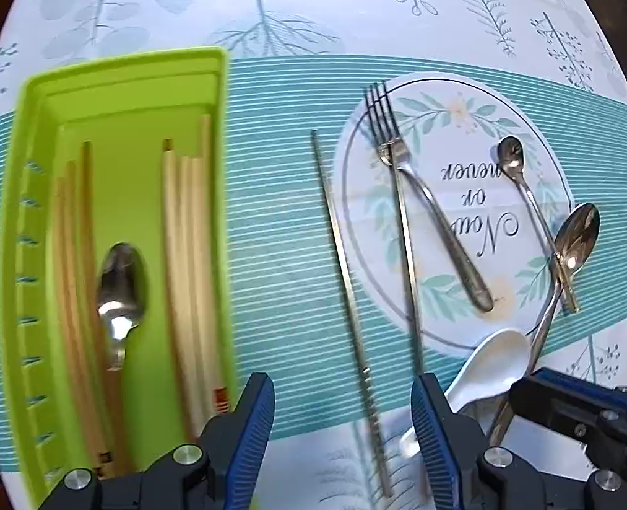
measured depth of the spot at pixel x=131, y=465: 6 inches.
the spot at pixel x=265, y=41 depth estimate: 9 inches.
depth at the spot at pixel x=143, y=214: 7 inches.
the spot at pixel x=488, y=297 range from camera: 9 inches.
sensor-to-spot at pixel x=210, y=85 distance: 7 inches.
the spot at pixel x=438, y=61 z distance from camera: 10 inches.
dist the spot at pixel x=488, y=297 to the spot at pixel x=143, y=214: 8 inches.
the spot at pixel x=265, y=41–the spot at pixel x=508, y=0 distance: 10 inches.
